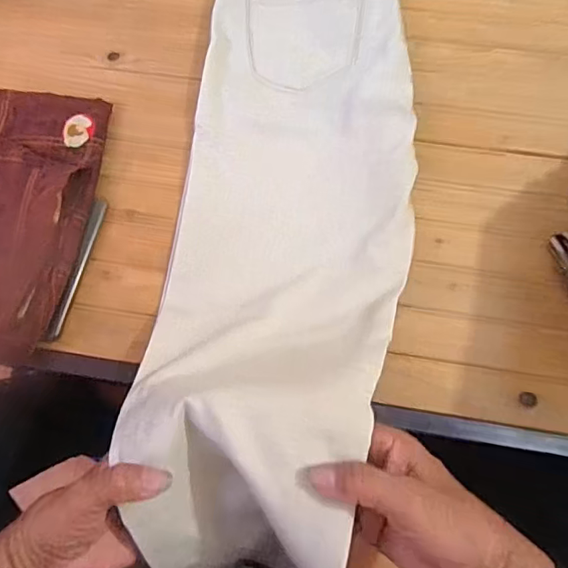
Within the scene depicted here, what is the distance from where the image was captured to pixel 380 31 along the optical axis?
61.7 centimetres

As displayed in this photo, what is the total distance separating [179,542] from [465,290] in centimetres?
35.5

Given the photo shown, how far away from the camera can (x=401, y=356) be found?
539mm

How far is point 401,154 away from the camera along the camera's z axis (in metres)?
0.57

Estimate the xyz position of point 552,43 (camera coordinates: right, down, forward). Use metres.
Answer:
(0.326, -0.299, 0.683)

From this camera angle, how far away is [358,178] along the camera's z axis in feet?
1.86

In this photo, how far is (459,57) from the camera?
66.0 centimetres

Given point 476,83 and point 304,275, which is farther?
point 476,83

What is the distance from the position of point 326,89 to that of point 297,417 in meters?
0.39

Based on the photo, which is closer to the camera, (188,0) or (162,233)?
(162,233)

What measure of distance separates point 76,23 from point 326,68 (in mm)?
329

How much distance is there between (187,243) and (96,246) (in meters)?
0.10

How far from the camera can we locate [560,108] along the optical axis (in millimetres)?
651

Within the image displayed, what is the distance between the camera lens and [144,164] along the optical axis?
58.1 centimetres

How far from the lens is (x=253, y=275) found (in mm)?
538

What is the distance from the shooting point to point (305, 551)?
357 millimetres

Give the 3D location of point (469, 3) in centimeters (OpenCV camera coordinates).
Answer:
(24.0, -37.0, 70.6)

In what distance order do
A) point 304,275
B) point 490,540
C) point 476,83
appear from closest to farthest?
point 490,540 < point 304,275 < point 476,83

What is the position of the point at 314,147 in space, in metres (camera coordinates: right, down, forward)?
(0.031, -0.153, 0.586)

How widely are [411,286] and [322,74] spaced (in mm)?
266

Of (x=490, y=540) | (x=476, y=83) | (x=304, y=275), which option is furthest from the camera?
(x=476, y=83)

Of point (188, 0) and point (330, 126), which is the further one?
point (188, 0)

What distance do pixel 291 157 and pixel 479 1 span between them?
14.19 inches
